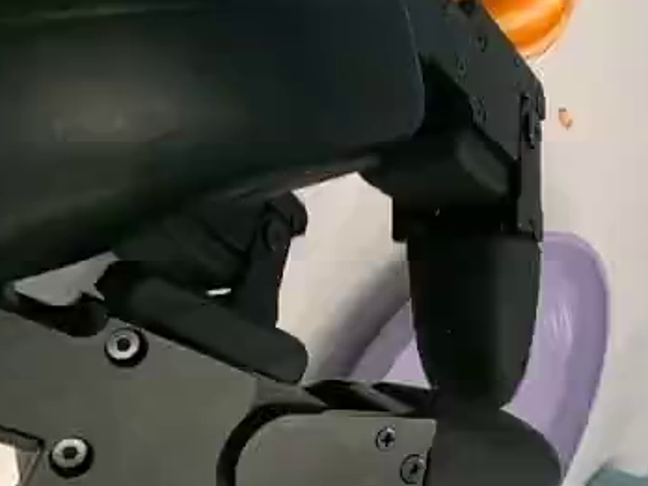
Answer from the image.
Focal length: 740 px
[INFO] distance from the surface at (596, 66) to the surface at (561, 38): 4 cm
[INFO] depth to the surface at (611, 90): 31 cm
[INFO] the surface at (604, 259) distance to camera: 36 cm
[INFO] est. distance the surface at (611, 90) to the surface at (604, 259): 9 cm
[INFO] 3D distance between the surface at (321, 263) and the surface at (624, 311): 26 cm
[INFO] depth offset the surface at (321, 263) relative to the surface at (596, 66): -7 cm
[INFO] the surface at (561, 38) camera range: 26 cm
